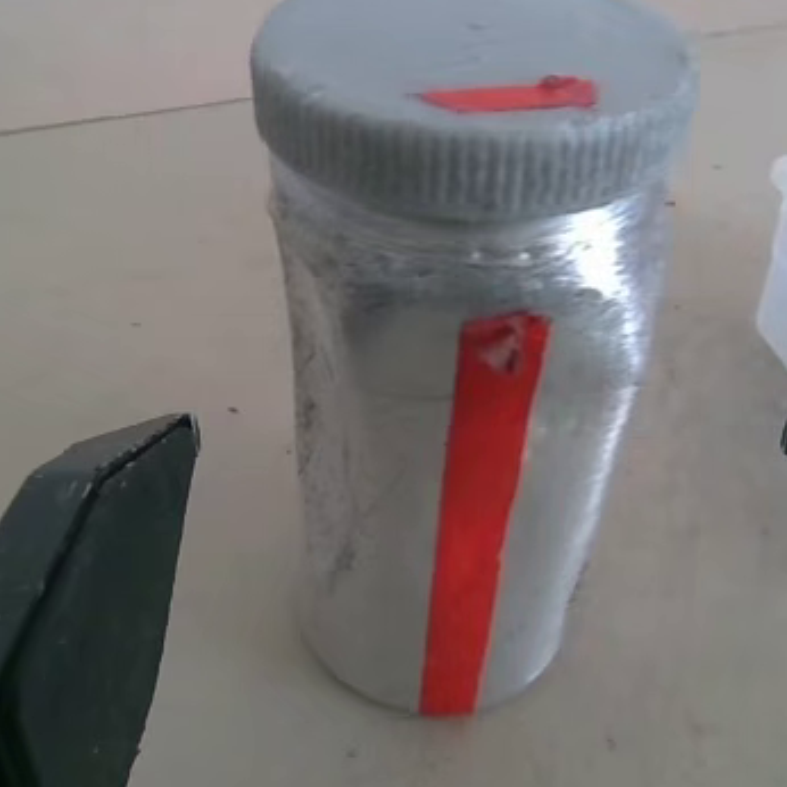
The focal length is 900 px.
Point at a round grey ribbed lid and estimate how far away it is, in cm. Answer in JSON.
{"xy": [346, 53], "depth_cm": 10.0}
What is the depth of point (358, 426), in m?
0.116
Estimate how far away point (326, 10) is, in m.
0.108
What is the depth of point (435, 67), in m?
0.097
